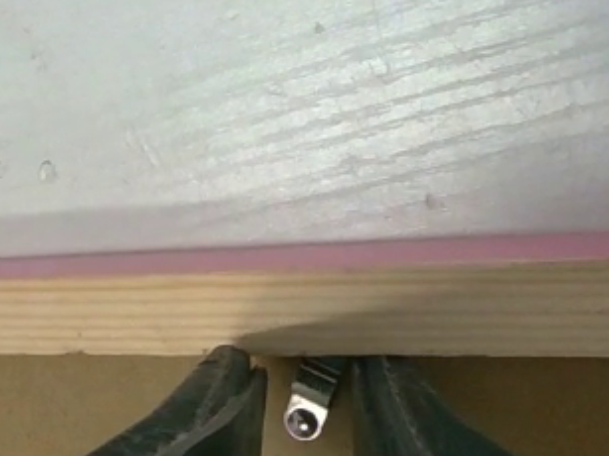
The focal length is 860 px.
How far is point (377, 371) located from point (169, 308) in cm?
4.5

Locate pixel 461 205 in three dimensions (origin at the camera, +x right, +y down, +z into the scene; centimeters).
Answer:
(2.7, -0.4, 14.9)

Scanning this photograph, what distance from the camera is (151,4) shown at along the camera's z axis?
6.45 inches

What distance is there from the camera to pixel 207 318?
154 mm

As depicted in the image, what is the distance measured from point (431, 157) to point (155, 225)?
2.27 inches

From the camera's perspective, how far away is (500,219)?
14.7 cm

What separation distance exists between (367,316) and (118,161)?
0.207ft

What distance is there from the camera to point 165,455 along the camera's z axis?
93mm

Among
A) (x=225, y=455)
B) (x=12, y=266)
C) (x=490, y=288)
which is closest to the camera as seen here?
(x=225, y=455)

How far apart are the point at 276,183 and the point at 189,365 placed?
39 millimetres

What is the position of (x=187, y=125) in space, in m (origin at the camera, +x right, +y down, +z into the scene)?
(-0.022, -0.019, 0.166)

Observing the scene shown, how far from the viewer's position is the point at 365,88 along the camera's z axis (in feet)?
0.497

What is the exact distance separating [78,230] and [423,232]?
0.073 m

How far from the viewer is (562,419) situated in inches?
5.51

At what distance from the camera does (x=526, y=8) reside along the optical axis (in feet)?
0.456

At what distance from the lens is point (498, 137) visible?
144 millimetres

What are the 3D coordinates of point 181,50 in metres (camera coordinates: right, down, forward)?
(-0.023, -0.033, 0.163)

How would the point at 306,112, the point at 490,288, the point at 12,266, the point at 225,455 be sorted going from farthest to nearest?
the point at 12,266, the point at 306,112, the point at 490,288, the point at 225,455

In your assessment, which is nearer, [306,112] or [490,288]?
[490,288]

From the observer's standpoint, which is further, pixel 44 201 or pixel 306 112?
pixel 44 201

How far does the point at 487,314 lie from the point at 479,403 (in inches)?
0.78

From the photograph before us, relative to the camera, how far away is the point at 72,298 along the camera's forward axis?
16.2cm

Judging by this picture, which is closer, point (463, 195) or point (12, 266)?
point (463, 195)
